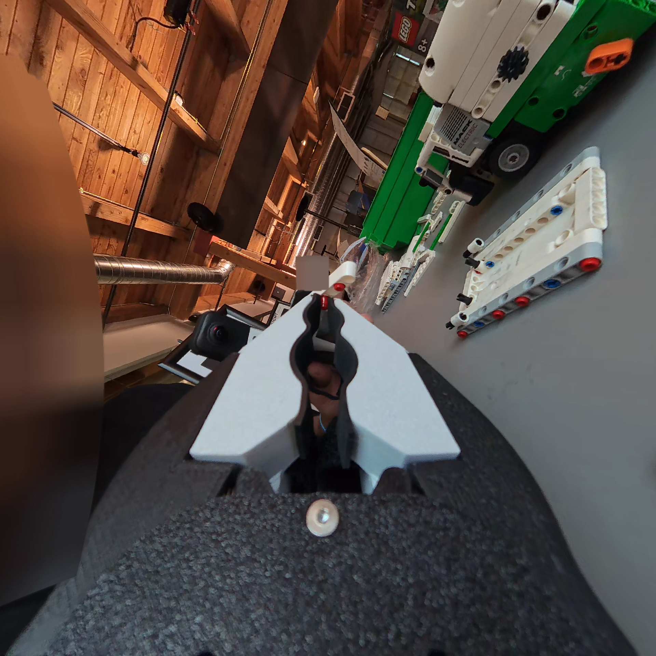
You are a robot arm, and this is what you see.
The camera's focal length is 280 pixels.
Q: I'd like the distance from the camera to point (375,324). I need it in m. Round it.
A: About 0.54 m.
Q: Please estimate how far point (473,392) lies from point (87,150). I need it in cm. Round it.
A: Best guess: 367 cm.
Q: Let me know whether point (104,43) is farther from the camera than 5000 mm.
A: no
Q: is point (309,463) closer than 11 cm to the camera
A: no
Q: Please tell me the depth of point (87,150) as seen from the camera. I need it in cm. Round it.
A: 252 cm, roughly.
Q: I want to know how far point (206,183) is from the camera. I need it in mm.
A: About 3907 mm from the camera.
